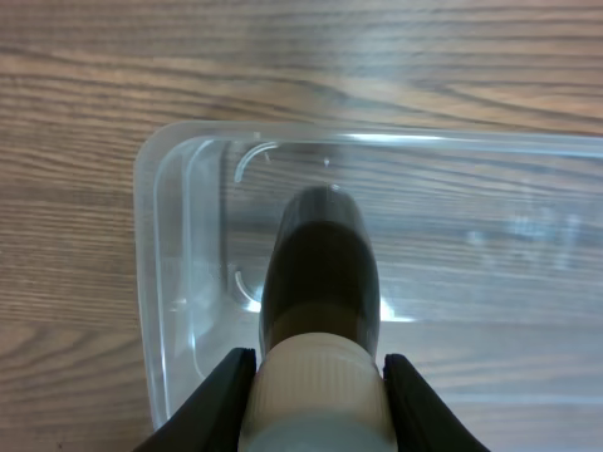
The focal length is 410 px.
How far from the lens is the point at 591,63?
0.695 feet

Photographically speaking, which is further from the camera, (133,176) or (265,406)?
(133,176)

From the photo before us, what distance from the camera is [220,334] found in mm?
259

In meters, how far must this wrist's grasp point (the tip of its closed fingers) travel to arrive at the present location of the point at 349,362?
0.021

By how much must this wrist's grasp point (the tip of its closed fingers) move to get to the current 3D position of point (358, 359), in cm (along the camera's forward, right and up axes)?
(-1.6, 0.9, 0.8)

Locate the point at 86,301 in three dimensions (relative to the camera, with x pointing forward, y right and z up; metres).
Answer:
(0.252, -0.131, -0.046)

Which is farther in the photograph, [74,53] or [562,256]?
[562,256]

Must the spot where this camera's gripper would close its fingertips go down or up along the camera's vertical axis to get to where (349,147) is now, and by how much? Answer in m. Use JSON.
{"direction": "up", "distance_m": 0.077}

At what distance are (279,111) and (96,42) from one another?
0.322 ft

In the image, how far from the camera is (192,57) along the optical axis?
211mm

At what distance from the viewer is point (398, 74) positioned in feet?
0.701

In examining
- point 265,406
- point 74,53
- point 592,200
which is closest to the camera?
point 265,406

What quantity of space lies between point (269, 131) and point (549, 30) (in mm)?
156

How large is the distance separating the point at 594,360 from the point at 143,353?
0.984ft

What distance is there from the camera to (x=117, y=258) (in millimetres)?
244

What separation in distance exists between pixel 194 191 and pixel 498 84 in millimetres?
176

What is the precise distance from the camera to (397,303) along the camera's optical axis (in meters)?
0.253

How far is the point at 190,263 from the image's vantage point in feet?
0.802

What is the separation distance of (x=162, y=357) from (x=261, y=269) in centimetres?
8.9

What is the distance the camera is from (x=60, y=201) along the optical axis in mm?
233

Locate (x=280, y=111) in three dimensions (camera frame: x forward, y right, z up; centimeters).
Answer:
(21.9, -1.1, 6.1)

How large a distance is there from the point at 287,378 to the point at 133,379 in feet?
0.765

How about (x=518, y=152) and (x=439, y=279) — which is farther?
(x=439, y=279)

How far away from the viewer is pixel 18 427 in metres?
0.280

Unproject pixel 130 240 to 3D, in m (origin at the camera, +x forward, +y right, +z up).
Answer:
(0.240, -0.099, -0.008)

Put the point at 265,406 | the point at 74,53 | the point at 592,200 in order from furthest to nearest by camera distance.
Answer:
the point at 592,200, the point at 74,53, the point at 265,406

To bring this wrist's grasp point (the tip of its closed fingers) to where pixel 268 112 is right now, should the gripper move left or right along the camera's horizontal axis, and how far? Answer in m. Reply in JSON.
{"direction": "left", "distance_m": 0.020}
